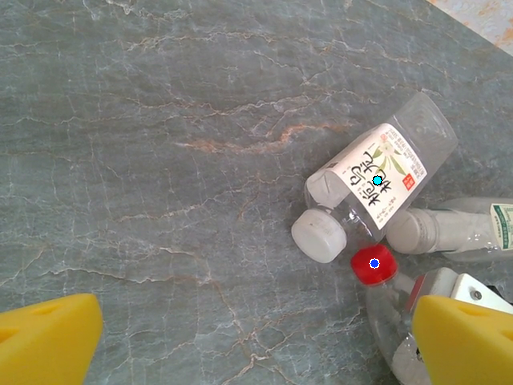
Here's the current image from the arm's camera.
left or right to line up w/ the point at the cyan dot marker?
That's right.
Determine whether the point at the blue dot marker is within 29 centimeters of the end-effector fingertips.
yes
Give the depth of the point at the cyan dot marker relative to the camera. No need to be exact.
I'd say 25 centimeters.
